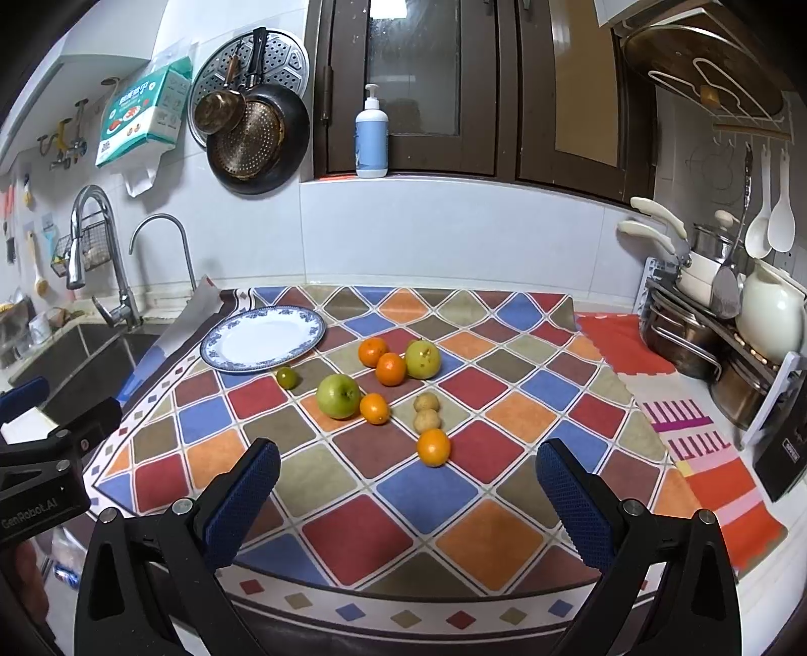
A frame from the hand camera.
* **the big green apple seen at [338, 396] camera depth:** 315 millimeters
* **gripper opening for the big green apple seen at [338, 396]:** 49 millimeters
* **far object the small green fruit seen at [286, 377] vs the soap bottle seen at [372, 134]:** The soap bottle
